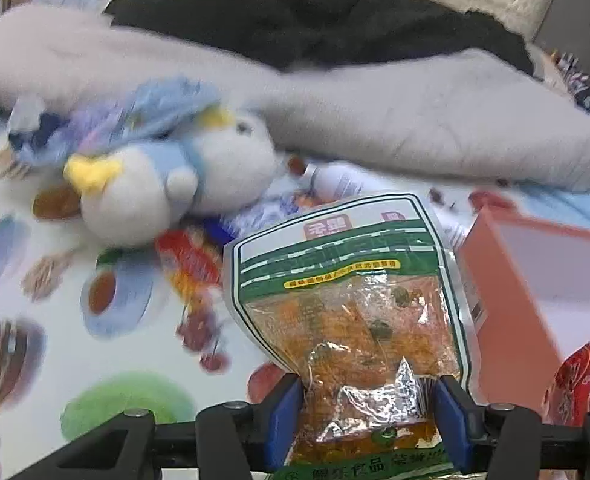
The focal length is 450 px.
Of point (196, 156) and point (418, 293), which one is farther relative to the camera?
point (196, 156)

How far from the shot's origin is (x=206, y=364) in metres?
0.367

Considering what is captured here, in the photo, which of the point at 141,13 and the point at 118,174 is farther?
the point at 141,13

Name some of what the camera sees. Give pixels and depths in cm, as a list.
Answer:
- bed (68, 288): 39.4 cm
- rumpled grey blanket (370, 87): 69.8 cm

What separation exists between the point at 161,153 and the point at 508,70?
0.812 m

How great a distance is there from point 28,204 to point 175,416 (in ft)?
1.037

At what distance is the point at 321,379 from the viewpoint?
0.150 m

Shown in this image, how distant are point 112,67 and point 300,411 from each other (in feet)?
2.067

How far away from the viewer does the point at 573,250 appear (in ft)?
1.513

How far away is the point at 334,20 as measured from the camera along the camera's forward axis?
0.802 meters

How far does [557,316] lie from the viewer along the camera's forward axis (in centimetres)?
49.0

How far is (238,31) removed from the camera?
2.304 ft

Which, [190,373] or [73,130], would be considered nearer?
[190,373]

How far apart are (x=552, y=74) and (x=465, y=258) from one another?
145.8cm

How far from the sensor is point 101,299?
1.294ft

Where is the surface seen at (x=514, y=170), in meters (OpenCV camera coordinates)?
(0.351, -0.119, 0.667)

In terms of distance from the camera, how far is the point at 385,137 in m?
0.623

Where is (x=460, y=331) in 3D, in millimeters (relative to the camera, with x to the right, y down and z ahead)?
(63, 35, 162)
